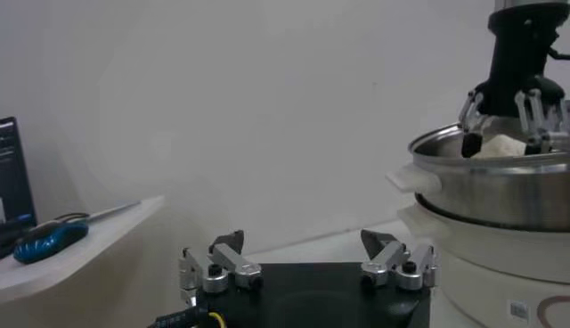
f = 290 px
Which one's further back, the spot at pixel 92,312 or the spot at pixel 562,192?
the spot at pixel 92,312

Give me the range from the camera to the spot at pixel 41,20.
64.2 cm

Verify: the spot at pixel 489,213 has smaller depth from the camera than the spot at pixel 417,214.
yes

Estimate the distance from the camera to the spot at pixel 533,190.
26.1 cm

